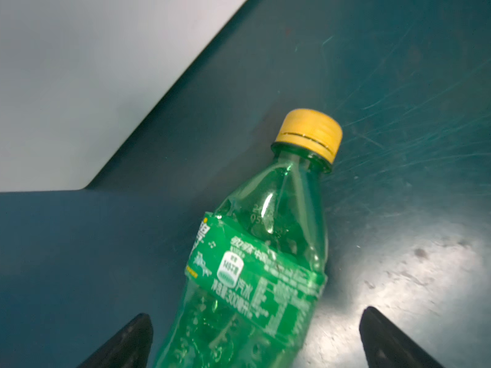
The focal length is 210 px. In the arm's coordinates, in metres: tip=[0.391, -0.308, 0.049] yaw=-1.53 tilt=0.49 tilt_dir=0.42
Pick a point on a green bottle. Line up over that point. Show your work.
Green bottle: at (259, 253)
Spot straight below the gripper: (250, 318)
Offset right in the picture ≈ 0.004 m
Offset up in the picture ≈ 0.028 m
Picture right, in the arm's axes = (cos(yaw), sin(yaw)) = (cos(-1.53), sin(-1.53)) = (0.041, -0.999)
Picture up, in the arm's axes = (-sin(yaw), cos(yaw)) = (0.999, 0.041)
Move = offset right × picture right + offset up × picture up = 0.004 × (0.041, -0.999) + 0.028 × (0.999, 0.041) = (0.028, -0.003) m
Goal = tip + move = (0.391, -0.308) + (0.028, -0.003) = (0.419, -0.311) m
Distance to move = √(0.028² + (-0.003)²) = 0.028 m
Lined up already (within 0.02 m)? 0.028 ≥ 0.02, so no
